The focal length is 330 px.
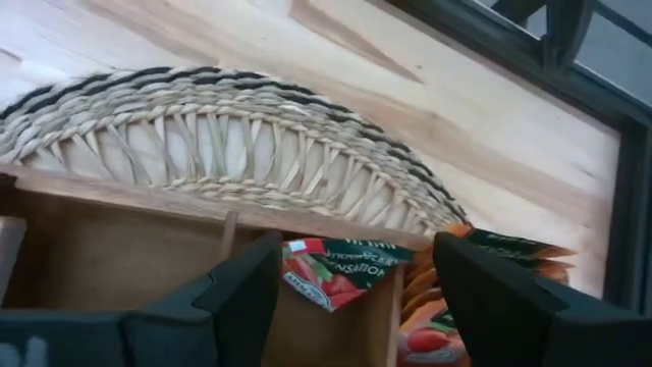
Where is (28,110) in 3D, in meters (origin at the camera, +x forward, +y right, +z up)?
(0.164, -0.150, 0.037)

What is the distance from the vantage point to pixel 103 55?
18.1cm

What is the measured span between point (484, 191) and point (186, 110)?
205 millimetres

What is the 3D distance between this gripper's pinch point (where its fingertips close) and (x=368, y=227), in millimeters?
43

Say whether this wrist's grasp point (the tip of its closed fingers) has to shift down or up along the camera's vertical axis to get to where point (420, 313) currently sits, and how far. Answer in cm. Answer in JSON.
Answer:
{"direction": "down", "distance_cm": 3.9}

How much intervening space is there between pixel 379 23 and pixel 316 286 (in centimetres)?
18.7

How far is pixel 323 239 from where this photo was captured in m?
0.141

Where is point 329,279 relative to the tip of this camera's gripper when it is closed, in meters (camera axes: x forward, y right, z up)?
(0.036, -0.010, -0.023)

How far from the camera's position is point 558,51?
0.241 metres

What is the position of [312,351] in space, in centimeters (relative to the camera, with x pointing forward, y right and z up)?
(18.3, -0.8, -9.2)

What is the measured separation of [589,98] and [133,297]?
0.353 meters

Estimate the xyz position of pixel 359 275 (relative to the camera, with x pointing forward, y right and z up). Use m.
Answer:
(0.143, 0.014, -0.039)

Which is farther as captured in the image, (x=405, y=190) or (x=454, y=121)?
(x=454, y=121)

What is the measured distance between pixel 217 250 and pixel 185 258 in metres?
0.016

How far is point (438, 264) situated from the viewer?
102 millimetres

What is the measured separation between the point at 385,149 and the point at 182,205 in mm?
130

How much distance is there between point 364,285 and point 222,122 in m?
0.118

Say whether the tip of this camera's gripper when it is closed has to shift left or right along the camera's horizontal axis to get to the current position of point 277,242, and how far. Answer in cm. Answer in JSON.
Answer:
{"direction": "left", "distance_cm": 2.5}

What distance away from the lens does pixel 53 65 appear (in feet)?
0.568

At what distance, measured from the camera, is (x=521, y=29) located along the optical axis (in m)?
0.252

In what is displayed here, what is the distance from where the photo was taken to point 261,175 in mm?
191

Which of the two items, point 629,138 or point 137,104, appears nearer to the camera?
point 137,104

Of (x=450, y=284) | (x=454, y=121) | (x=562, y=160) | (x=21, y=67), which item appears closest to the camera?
(x=450, y=284)

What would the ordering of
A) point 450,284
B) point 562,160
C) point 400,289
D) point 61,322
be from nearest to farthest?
point 61,322
point 450,284
point 400,289
point 562,160

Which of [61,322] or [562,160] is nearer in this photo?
[61,322]

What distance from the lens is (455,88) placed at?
246 millimetres

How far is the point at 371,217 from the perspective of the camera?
206 mm
